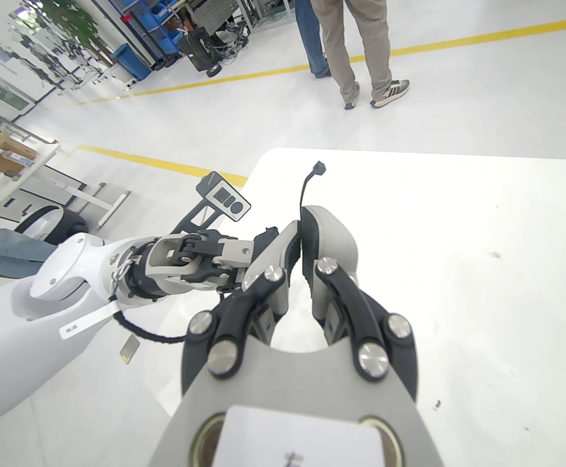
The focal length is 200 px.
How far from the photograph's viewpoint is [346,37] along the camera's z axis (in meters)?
2.322

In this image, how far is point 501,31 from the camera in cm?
149.5

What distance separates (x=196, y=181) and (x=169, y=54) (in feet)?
13.064

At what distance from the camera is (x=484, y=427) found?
0.211 metres

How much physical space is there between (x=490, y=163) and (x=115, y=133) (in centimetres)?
468.4

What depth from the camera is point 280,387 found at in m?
0.054

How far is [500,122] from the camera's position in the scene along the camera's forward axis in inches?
45.27

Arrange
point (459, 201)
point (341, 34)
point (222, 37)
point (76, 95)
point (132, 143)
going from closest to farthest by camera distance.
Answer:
point (459, 201), point (341, 34), point (132, 143), point (222, 37), point (76, 95)

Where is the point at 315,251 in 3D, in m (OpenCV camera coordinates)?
(0.008, 0.017, 0.103)

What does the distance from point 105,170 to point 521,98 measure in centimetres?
433.9

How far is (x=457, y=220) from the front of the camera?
323 millimetres

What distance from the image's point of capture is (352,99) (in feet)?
5.416

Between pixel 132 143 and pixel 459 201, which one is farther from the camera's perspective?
pixel 132 143

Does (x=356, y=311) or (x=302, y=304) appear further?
(x=302, y=304)

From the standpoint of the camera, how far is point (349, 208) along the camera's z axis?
405 mm

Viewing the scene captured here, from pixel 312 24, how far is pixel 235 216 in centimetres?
220.3

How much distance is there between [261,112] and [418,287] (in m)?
2.292

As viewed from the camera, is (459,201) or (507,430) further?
(459,201)

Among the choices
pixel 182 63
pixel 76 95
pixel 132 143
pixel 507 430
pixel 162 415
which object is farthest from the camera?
pixel 76 95

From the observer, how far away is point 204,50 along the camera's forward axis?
300.2cm

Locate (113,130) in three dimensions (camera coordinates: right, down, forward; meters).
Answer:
(-3.236, -1.528, 3.416)

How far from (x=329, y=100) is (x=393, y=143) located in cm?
83.5

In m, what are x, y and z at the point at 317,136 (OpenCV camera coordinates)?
(0.147, -0.679, 1.635)
